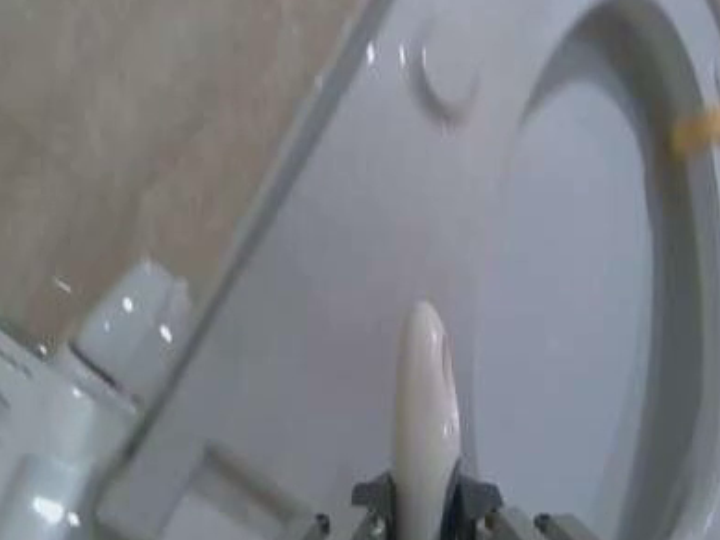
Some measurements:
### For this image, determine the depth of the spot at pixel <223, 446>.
The spot at pixel <223, 446> appears at a camera distance of 26 cm.

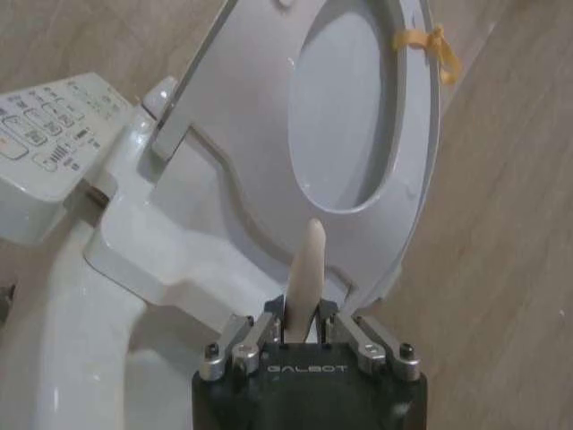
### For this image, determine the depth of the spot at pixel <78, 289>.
The spot at pixel <78, 289> appears at a camera distance of 26 cm.

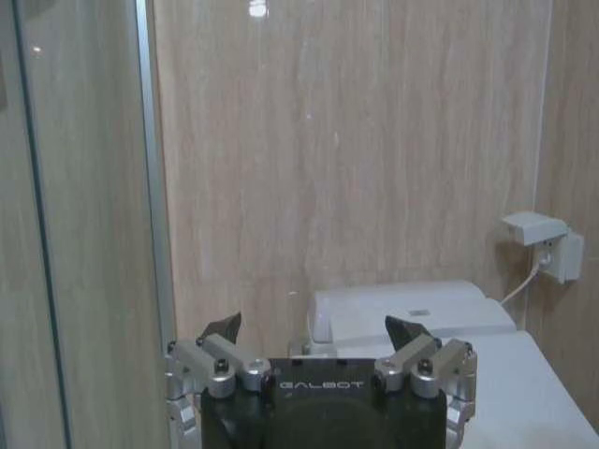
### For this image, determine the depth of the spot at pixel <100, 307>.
The spot at pixel <100, 307> appears at a camera distance of 55 cm.

